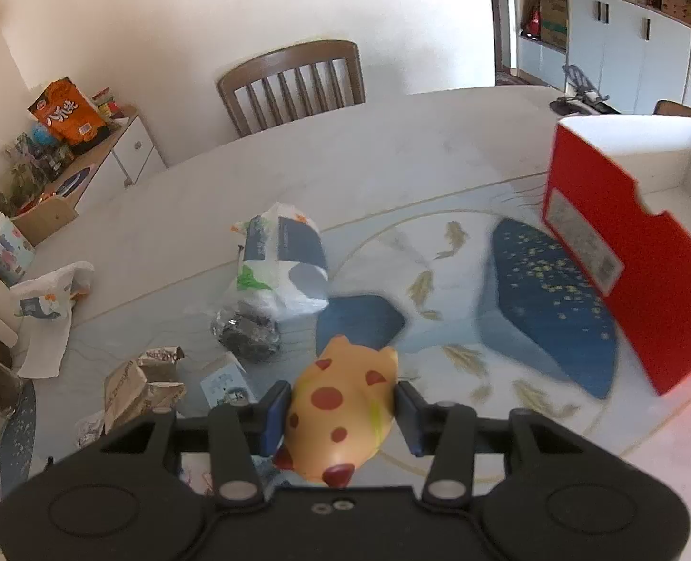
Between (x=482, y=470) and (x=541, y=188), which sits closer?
(x=482, y=470)

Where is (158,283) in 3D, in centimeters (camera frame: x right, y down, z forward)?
(-20.8, 0.1, 35.6)

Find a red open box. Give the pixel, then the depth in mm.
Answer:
(637,246), 185 mm

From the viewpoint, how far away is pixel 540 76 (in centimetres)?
219.1

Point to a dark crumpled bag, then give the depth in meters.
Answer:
(247,330), 0.249 meters

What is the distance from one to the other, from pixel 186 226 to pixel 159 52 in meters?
0.874

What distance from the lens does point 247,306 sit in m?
0.261

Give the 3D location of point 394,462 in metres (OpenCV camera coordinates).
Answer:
(0.031, 0.113, 0.200)

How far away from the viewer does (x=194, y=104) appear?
101.5 cm

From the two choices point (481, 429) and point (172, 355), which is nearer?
point (481, 429)

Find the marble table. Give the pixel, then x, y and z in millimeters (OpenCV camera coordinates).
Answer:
(332, 138), at (-18, -206, 484)

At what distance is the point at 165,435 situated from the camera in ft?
0.235

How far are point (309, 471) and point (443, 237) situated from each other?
255 mm

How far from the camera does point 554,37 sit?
1.794 meters

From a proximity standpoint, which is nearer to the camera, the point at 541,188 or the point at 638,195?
the point at 638,195

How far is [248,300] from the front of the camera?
0.854 feet

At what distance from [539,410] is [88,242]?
632mm

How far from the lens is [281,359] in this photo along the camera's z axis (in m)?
0.265

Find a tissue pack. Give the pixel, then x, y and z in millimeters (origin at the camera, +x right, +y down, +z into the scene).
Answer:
(280, 261), at (-50, -15, 273)

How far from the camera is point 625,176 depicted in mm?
179

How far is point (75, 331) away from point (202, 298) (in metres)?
0.197
